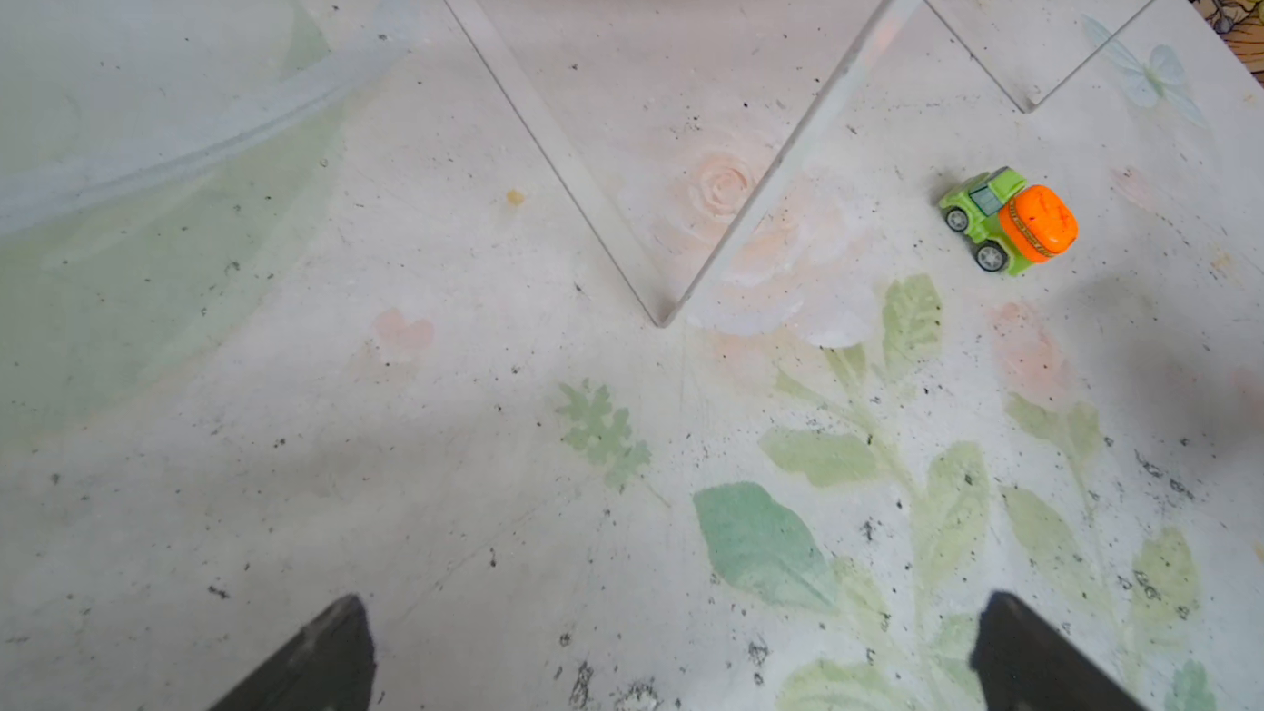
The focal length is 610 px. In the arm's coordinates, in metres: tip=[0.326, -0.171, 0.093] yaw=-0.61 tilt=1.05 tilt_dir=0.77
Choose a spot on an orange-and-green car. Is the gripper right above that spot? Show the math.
Orange-and-green car: at (1012, 217)
Spot straight below the gripper: (572, 660)
Error right in the picture ≈ 0.175 m
Error up in the picture ≈ 0.158 m
Picture right, in the arm's axes = (cos(yaw), sin(yaw)) = (cos(-0.61), sin(-0.61)) = (0.820, -0.573)
Picture up, in the arm's axes = (-sin(yaw), cos(yaw)) = (0.573, 0.820)
Move = error right × picture right + error up × picture up = 0.175 × (0.820, -0.573) + 0.158 × (0.573, 0.820) = (0.234, 0.029) m
New position = tip + move = (0.326, -0.171) + (0.234, 0.029) = (0.560, -0.142) m
Length of the move = √(0.234² + 0.029²) = 0.236 m
Lined up (within 0.02 m)? 0.236 ≥ 0.02, so no
